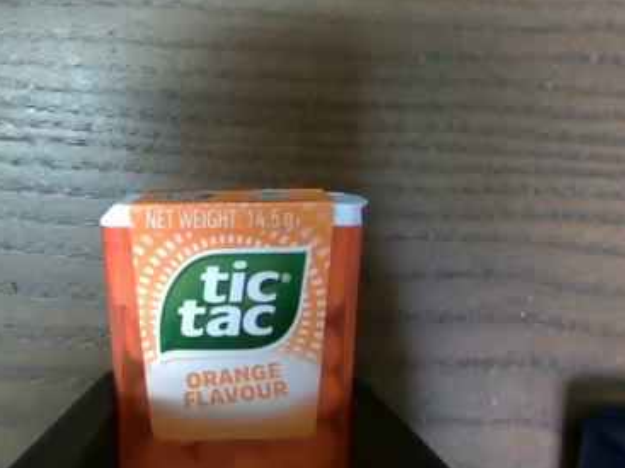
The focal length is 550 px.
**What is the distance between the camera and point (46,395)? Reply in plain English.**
The camera is 9.2 cm from point (46,395).

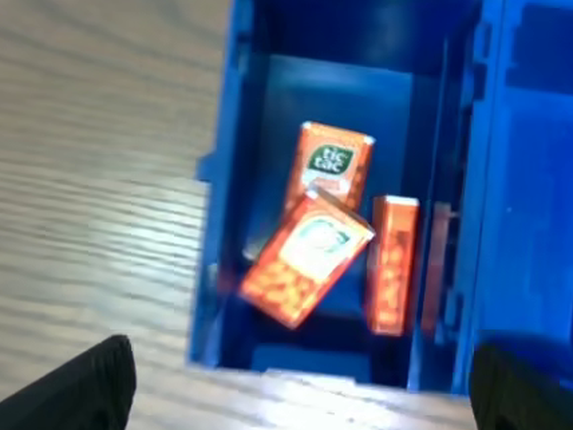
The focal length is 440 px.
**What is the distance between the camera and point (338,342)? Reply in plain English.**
The camera is 22.1 cm from point (338,342).

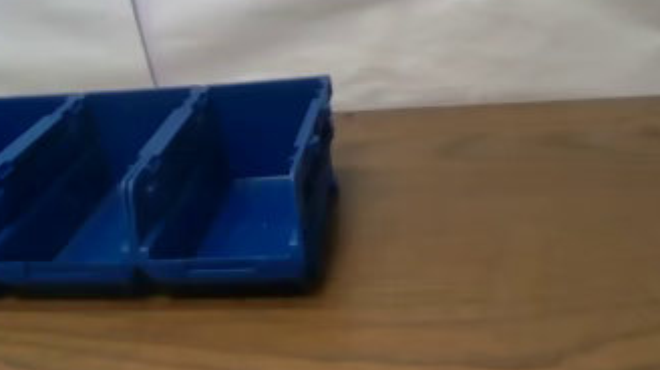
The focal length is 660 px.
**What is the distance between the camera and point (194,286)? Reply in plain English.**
The camera is 40.0 cm from point (194,286).

